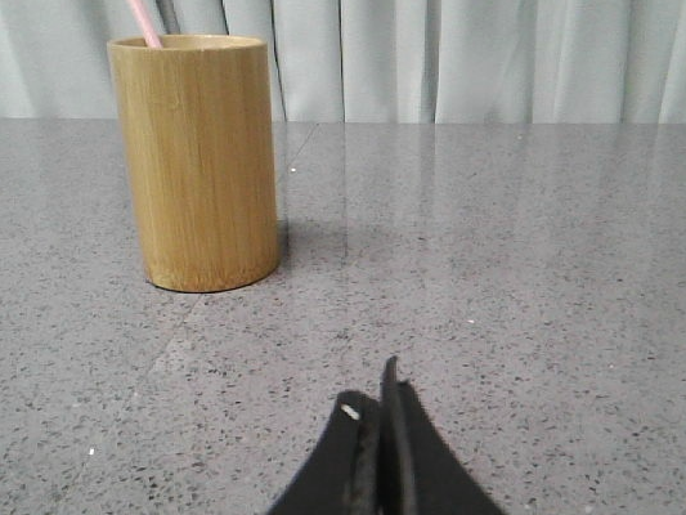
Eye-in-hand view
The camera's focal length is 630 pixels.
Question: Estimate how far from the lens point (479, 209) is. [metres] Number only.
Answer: 0.475

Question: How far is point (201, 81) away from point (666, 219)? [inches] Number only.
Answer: 13.1

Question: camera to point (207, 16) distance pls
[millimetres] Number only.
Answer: 728

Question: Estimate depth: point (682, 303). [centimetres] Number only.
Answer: 33.2

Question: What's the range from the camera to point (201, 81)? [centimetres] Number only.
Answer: 30.8

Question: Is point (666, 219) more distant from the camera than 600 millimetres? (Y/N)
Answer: N.

